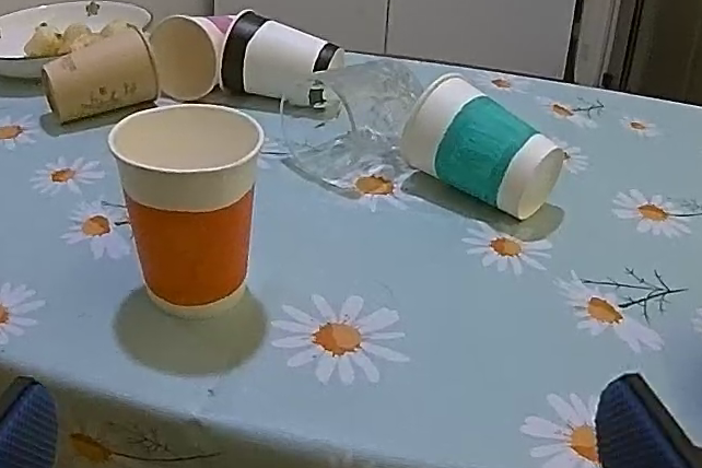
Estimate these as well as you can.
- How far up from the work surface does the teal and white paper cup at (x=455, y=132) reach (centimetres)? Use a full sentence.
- As it sits, the teal and white paper cup at (x=455, y=132) is 6.3 centimeters tall.
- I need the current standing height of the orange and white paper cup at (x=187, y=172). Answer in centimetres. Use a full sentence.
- In this pose, the height of the orange and white paper cup at (x=187, y=172) is 8.9 centimeters.
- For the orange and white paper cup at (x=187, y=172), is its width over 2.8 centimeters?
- Yes
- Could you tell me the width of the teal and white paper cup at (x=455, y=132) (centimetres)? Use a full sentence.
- Width-wise, the teal and white paper cup at (x=455, y=132) comes in at 6.1 centimeters.
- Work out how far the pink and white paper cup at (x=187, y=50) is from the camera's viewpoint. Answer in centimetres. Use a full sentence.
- In this image, the depth of the pink and white paper cup at (x=187, y=50) is roughly 55.3 centimeters.
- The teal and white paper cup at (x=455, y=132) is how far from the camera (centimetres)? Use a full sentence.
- The distance from the camera to the teal and white paper cup at (x=455, y=132) comes out to 42.0 centimeters.
